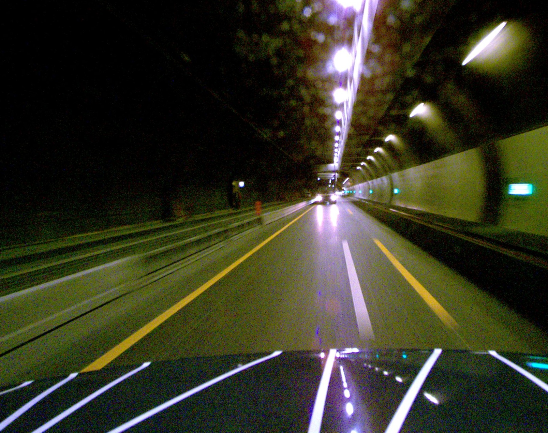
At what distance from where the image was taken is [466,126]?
10392 mm

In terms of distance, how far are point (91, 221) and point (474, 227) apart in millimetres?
16430

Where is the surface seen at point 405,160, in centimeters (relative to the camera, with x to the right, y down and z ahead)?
(982, -415, 2148)

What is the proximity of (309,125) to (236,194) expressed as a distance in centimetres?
1065

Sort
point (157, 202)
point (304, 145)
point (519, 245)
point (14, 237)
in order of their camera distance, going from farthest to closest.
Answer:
1. point (304, 145)
2. point (157, 202)
3. point (14, 237)
4. point (519, 245)

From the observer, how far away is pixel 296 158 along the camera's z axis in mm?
50878

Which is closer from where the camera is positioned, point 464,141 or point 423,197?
point 464,141

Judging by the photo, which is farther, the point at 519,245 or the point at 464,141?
the point at 464,141

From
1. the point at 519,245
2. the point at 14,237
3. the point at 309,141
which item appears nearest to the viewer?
the point at 519,245

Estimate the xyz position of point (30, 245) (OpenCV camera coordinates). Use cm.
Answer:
(-824, 93, 1287)

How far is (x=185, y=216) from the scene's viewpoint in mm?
21056

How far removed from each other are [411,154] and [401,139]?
4.30ft

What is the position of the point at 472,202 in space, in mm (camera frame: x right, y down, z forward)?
(8443, -578, 11851)

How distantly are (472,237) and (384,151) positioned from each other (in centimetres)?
1745

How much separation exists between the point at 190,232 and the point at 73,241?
4.22 m

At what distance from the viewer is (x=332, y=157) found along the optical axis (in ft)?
182

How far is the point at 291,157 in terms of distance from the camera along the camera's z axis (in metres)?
47.3

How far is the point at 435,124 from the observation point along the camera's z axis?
42.1 feet

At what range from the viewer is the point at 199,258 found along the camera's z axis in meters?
8.50

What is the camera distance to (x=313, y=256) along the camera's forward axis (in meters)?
8.06

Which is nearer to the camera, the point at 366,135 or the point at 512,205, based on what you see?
the point at 512,205

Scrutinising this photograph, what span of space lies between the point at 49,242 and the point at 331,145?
3362 centimetres

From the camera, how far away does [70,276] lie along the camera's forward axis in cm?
792
